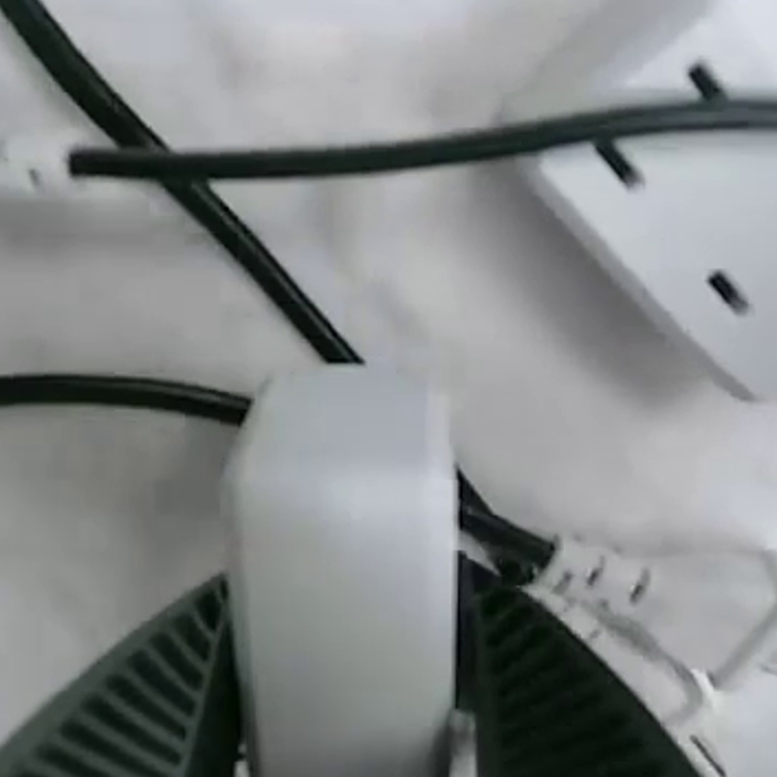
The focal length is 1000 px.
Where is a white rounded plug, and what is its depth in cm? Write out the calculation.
Position in the image: (340, 520)
Opposite edges: (234, 619), (452, 619)
Size in pixels = 452 - 234 = 218 px
Real size: about 2.3 cm
Distance from the camera = focal length * real size / size in pixels = 1000 * 2.3 / 218 = 10.6 cm
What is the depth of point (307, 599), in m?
0.102
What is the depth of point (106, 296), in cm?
12.9
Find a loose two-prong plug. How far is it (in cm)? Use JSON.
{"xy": [734, 621], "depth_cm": 16.1}
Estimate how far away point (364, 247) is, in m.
0.124
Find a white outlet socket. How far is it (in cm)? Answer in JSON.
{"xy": [734, 232], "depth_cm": 12.0}
